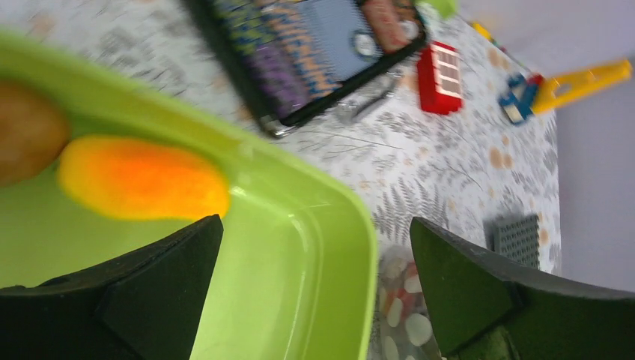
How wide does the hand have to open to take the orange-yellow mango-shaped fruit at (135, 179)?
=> about 5.7 centimetres
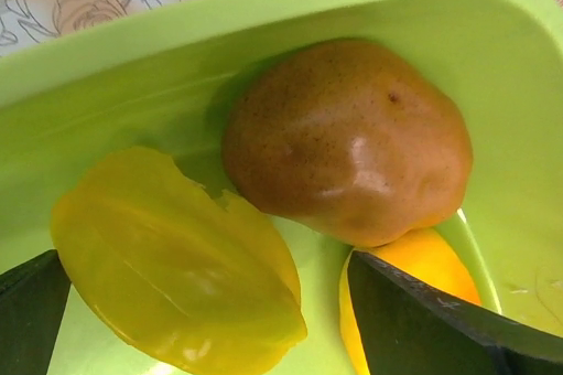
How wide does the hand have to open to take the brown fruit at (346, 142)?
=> about 8.2 centimetres
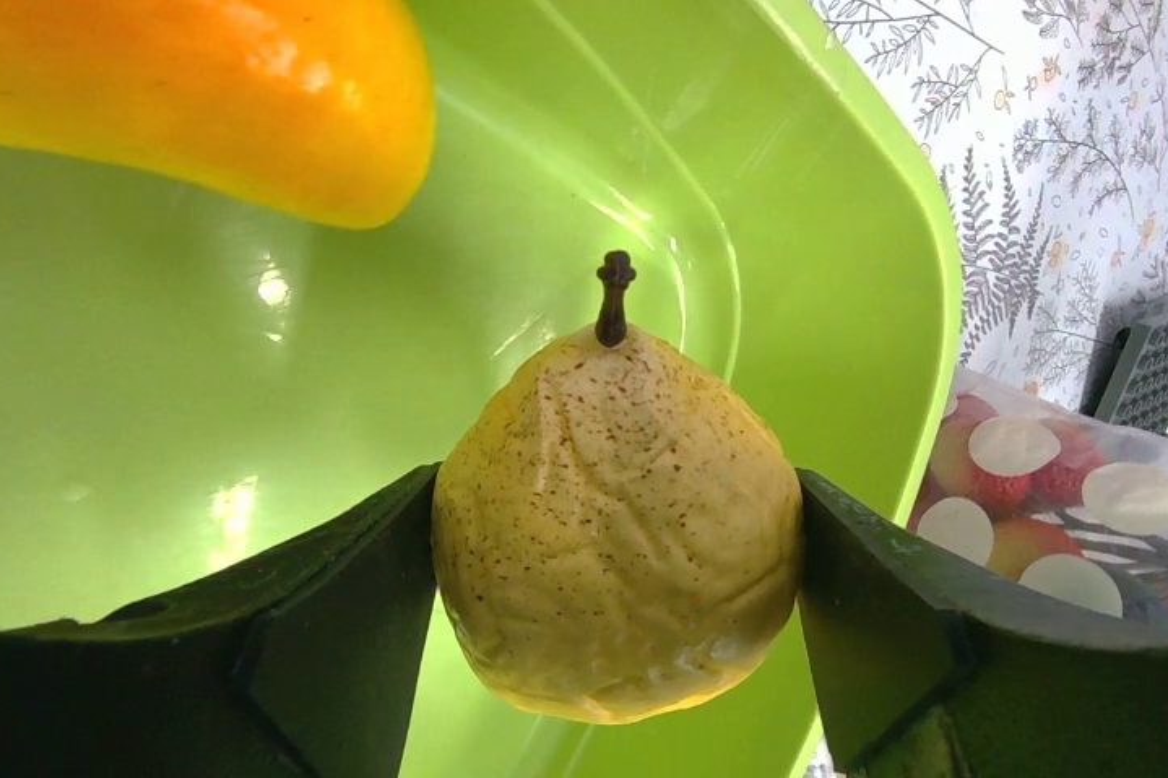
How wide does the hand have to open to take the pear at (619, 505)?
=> about 6.3 centimetres
